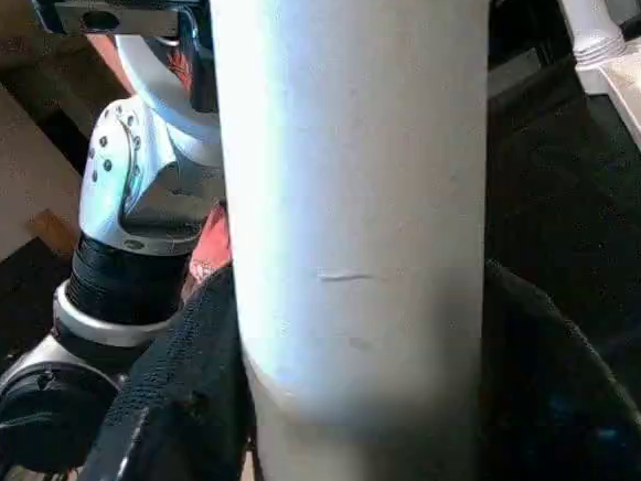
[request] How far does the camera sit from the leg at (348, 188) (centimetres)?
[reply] 6.0 centimetres
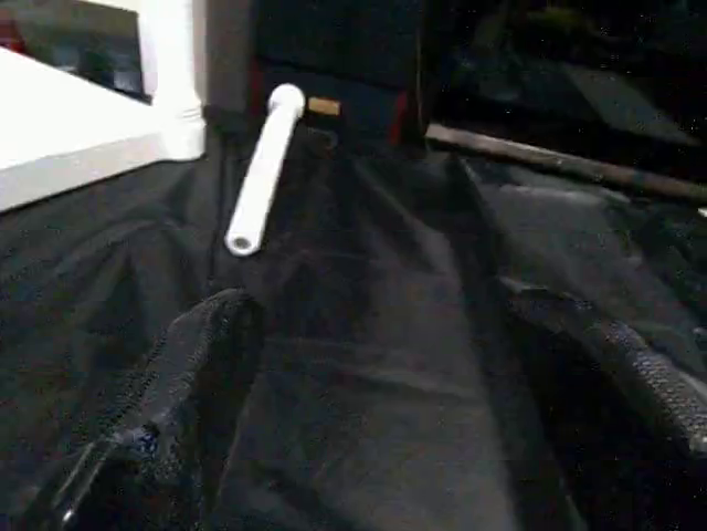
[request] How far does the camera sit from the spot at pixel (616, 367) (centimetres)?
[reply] 7.3 centimetres
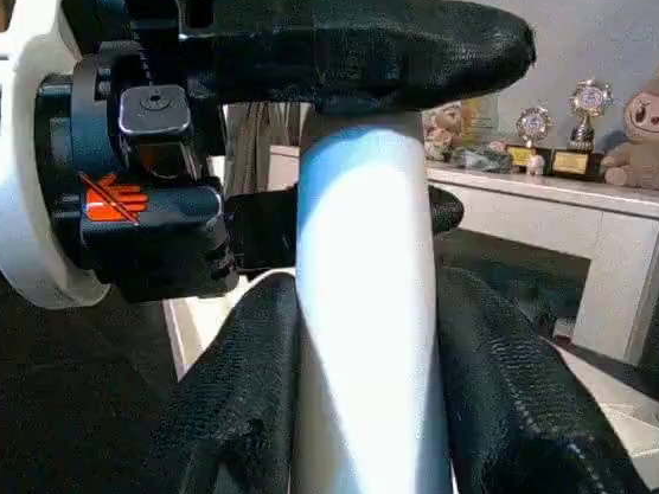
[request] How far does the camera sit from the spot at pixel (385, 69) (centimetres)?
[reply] 10.9 centimetres
